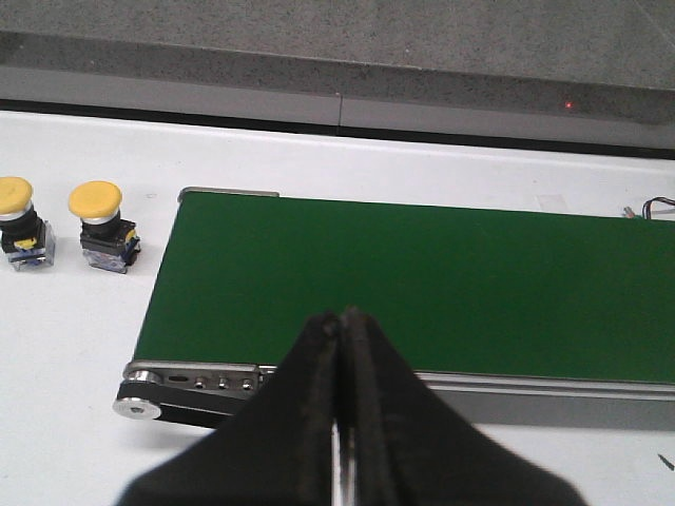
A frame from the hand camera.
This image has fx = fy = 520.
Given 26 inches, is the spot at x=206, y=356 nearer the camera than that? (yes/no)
Yes.
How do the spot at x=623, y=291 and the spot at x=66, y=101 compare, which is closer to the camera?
the spot at x=623, y=291
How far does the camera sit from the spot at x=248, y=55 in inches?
Looks like 20.2 inches.
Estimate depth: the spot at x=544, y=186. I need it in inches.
It's about 22.1 inches away.
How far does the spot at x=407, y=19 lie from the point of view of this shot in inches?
23.1 inches, roughly.
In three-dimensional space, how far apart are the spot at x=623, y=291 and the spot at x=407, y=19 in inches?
About 14.7 inches apart.
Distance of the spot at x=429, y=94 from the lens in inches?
Close to 21.4 inches.
